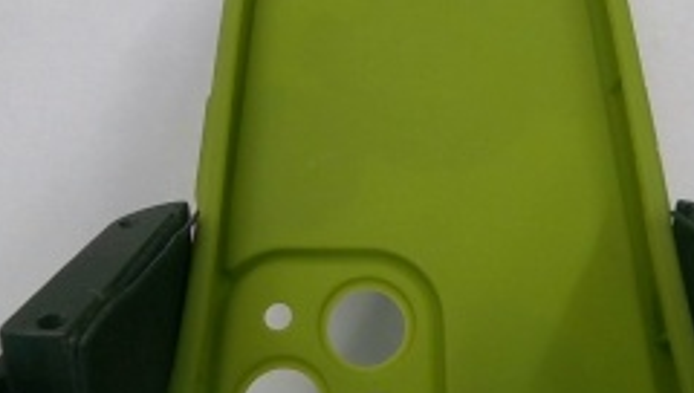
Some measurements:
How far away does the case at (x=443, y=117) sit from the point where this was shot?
10.0 centimetres

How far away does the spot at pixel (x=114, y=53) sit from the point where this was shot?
21.5 centimetres

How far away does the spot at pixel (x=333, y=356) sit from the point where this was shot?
8.7 centimetres

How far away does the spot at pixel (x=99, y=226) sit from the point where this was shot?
18.7 centimetres

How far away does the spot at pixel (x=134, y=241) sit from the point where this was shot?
8.1 centimetres

